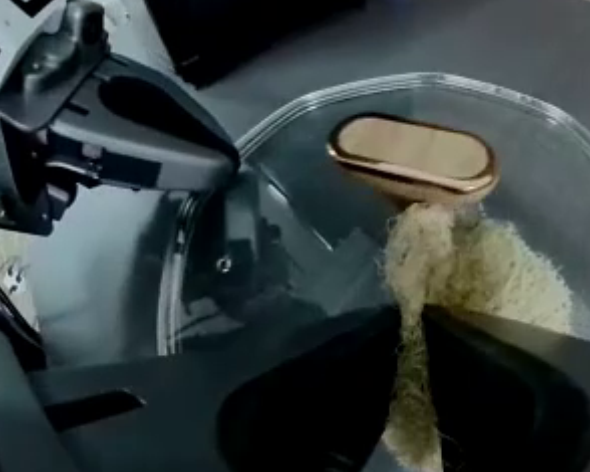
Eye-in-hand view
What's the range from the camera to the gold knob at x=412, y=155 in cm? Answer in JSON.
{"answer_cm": 10.7}
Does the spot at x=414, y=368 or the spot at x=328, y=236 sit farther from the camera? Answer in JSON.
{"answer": "spot at x=328, y=236"}
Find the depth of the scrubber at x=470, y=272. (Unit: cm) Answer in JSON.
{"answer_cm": 10.1}
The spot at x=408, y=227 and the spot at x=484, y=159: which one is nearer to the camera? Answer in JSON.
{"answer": "spot at x=484, y=159"}
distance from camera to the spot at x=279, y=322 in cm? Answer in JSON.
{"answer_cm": 17.7}
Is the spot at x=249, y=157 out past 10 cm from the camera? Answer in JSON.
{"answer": true}
